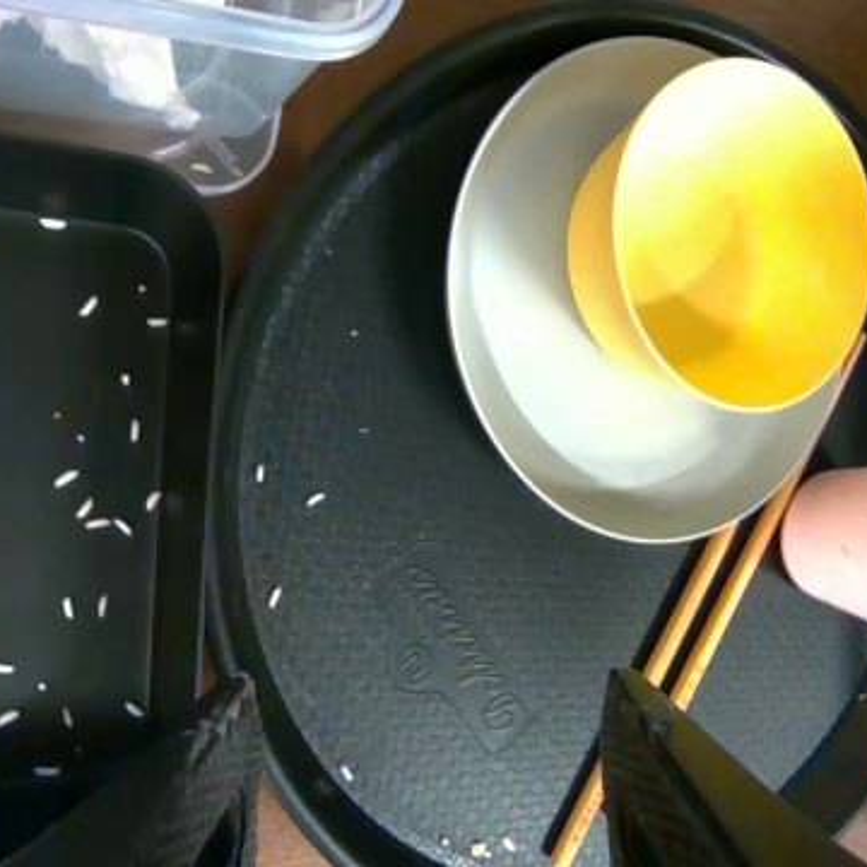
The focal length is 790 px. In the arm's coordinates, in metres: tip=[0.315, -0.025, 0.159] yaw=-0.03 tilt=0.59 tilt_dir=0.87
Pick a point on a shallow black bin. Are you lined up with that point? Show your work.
Shallow black bin: pixel (27, 314)
Where the gripper would land: (233, 536)
Error right in the image ≈ -0.059 m
Error up in the image ≈ 0.067 m
Image right, in the arm's axes = (cos(yaw), sin(yaw)) = (cos(-0.03), sin(-0.03)) = (1.000, -0.030)
Image up, in the arm's axes = (-sin(yaw), cos(yaw)) = (0.030, 1.000)
Move = error right × image right + error up × image up = -0.059 × (1.000, -0.030) + 0.067 × (0.030, 1.000) = (-0.057, 0.069) m
New position = tip + move = (0.315, -0.025) + (-0.057, 0.069) = (0.258, 0.044) m
Distance to move = √((-0.057)² + 0.069²) = 0.089 m
Lined up (within 0.02 m)? 0.089 ≥ 0.02, so no
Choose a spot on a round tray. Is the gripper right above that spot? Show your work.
Round tray: pixel (386, 555)
Where the gripper would land: (233, 536)
Error right in the image ≈ 0.053 m
Error up in the image ≈ -0.009 m
Image right, in the arm's axes = (cos(yaw), sin(yaw)) = (cos(-0.03), sin(-0.03)) = (1.000, -0.030)
Image up, in the arm's axes = (-sin(yaw), cos(yaw)) = (0.030, 1.000)
Move = error right × image right + error up × image up = 0.053 × (1.000, -0.030) + (-0.009) × (0.030, 1.000) = (0.053, -0.011) m
New position = tip + move = (0.315, -0.025) + (0.053, -0.011) = (0.368, -0.036) m
Distance to move = √(0.053² + (-0.011)²) = 0.054 m
Lined up (within 0.02 m)? 0.054 ≥ 0.02, so no
